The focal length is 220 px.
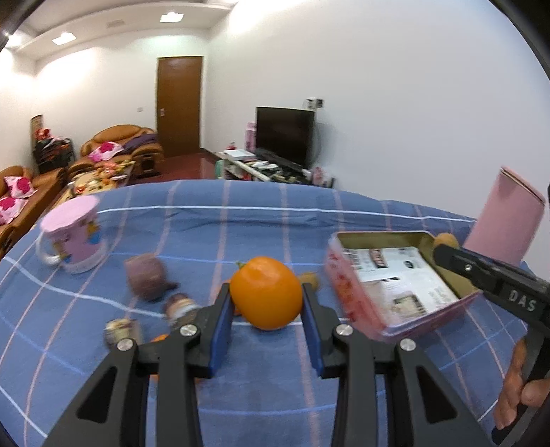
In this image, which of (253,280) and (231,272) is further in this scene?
(231,272)

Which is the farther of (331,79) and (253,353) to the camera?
(331,79)

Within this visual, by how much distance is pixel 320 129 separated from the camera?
1554 millimetres

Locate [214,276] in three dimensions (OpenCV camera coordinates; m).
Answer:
(-0.073, 0.064, 0.248)

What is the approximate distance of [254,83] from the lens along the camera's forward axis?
84.57 inches

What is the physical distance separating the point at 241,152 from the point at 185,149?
233.9cm

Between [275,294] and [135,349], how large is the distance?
0.214 feet

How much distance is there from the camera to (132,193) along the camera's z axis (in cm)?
31.8

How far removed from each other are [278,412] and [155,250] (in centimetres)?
25.3

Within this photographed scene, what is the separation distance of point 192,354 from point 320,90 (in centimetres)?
180.2

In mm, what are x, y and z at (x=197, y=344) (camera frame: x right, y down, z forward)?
(-28, 44, 67)

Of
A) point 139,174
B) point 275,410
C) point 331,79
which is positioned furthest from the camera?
point 139,174

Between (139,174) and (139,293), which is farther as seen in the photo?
(139,174)

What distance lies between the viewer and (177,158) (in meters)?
3.722

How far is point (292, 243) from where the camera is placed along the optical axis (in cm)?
31.0

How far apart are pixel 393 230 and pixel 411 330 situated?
0.208m

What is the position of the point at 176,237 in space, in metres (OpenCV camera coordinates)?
(-0.144, 0.020, 0.293)

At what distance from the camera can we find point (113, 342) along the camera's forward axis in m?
0.123

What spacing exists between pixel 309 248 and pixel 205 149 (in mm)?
4271

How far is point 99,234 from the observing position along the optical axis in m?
0.233

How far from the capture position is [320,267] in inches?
11.15

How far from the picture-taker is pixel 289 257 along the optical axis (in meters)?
0.293

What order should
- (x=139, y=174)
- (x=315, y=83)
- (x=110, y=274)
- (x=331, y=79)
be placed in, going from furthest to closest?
(x=139, y=174) → (x=315, y=83) → (x=331, y=79) → (x=110, y=274)
